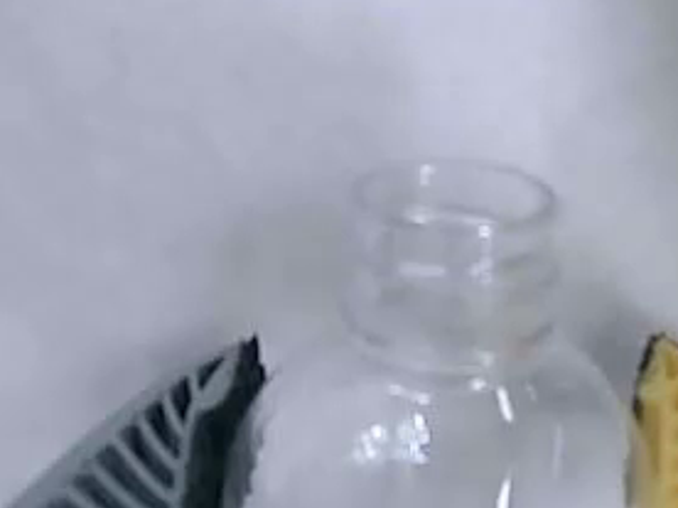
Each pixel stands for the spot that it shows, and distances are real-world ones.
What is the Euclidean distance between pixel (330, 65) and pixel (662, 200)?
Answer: 3.8 cm
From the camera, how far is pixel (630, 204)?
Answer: 11.7 cm
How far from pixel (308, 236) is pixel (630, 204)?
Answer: 3.5 cm
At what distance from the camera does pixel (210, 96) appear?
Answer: 11.5 cm
